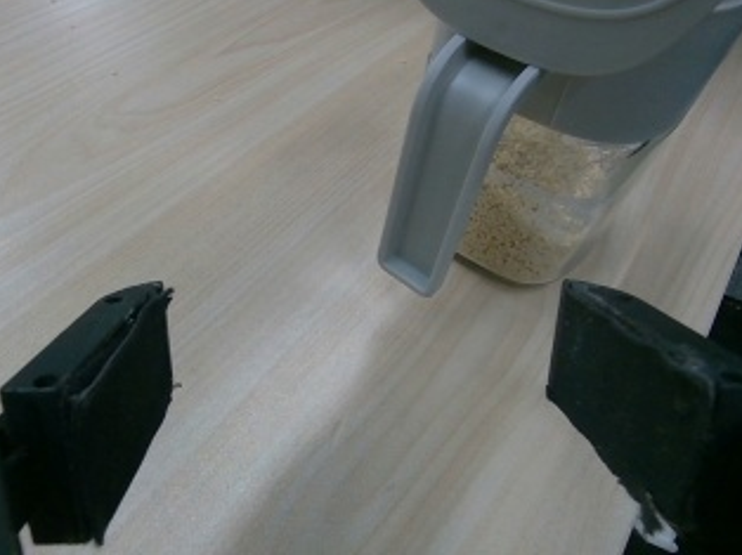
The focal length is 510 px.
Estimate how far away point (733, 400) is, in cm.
6.3
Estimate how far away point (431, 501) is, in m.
0.14
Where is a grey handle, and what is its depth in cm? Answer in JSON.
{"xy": [476, 83], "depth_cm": 12.0}
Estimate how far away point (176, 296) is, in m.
0.18
